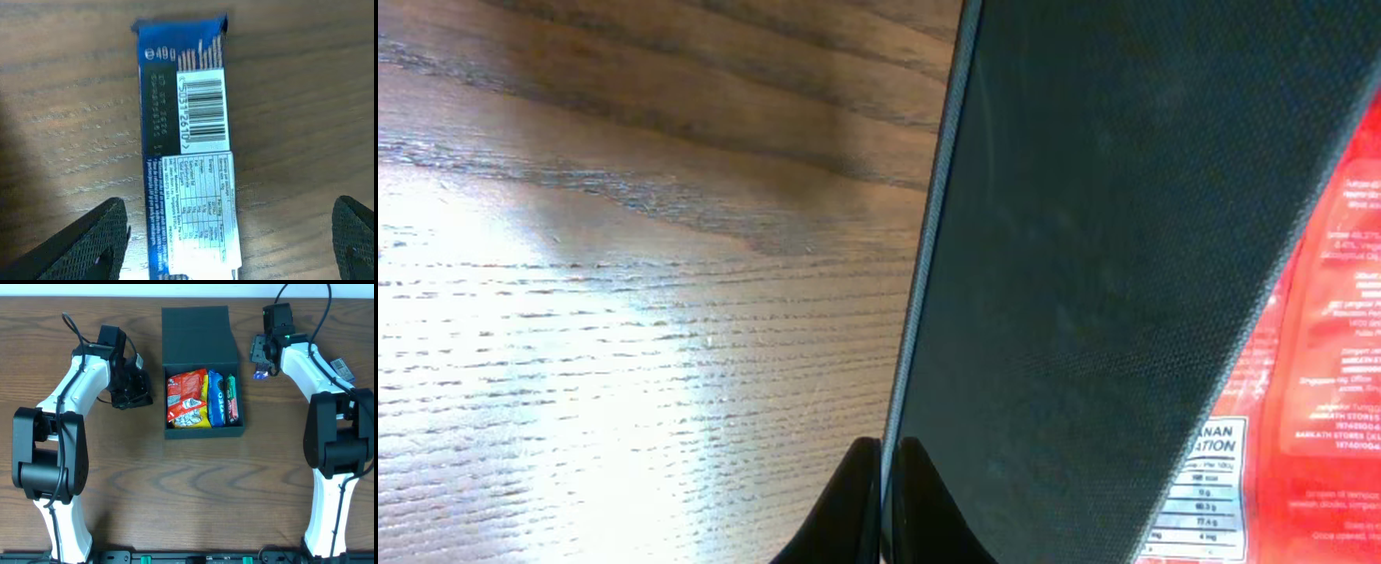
Query: If I'm the end effector, what's the offset to the blue bar packet at 187,139 from my fingertips, in metres?
Result: left: 0.015; up: 0.013; forward: 0.030
